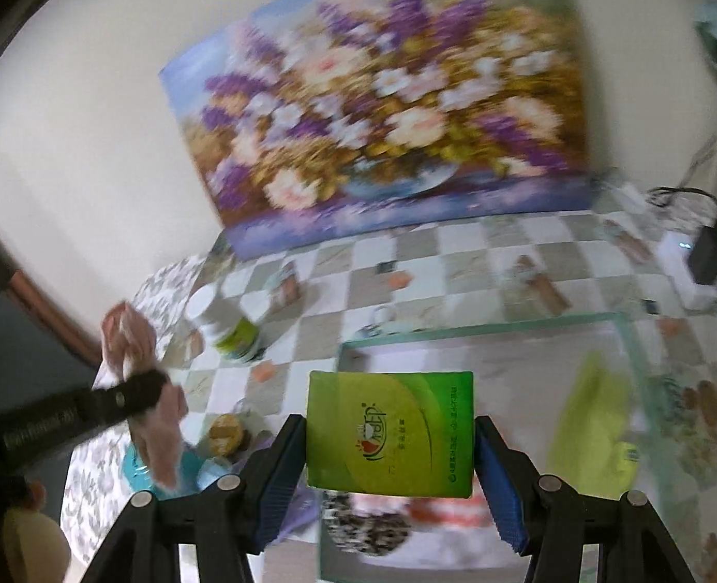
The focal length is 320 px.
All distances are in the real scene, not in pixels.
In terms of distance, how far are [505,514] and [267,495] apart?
2.47 inches

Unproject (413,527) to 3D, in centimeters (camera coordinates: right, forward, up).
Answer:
(4.1, 20.1, -18.8)

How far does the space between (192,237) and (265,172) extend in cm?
30.6

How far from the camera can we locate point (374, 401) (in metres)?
0.105

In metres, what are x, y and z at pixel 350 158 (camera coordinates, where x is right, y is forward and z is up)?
(-0.013, 0.414, 0.185)

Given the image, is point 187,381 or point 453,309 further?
point 187,381

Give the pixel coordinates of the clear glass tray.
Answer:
(633, 354)

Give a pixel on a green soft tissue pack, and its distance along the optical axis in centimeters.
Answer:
(390, 431), 9.9 centimeters

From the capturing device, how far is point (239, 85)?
365mm

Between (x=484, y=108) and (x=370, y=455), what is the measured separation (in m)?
0.410

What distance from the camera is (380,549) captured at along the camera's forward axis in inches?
6.48

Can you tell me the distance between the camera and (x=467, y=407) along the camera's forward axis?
97mm

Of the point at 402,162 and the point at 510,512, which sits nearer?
the point at 510,512

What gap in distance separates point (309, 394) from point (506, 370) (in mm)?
221

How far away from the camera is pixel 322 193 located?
453 millimetres

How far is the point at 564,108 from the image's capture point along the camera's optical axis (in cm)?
30.4

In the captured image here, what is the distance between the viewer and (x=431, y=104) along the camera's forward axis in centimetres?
35.0

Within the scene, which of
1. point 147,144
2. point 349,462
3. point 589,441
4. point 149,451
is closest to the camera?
point 349,462

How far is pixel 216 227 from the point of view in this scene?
61.5 cm
